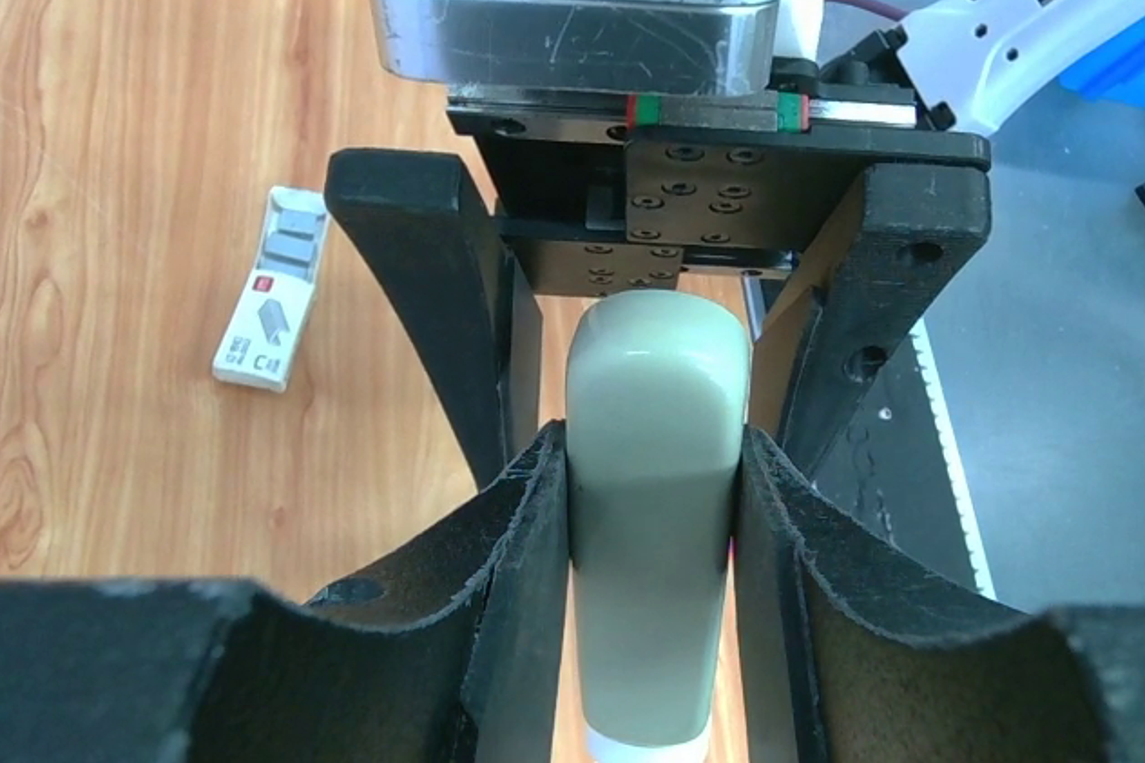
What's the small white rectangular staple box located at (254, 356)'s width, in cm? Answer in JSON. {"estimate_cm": 3.1}
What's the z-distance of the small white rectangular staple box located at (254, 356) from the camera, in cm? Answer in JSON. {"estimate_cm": 35.9}
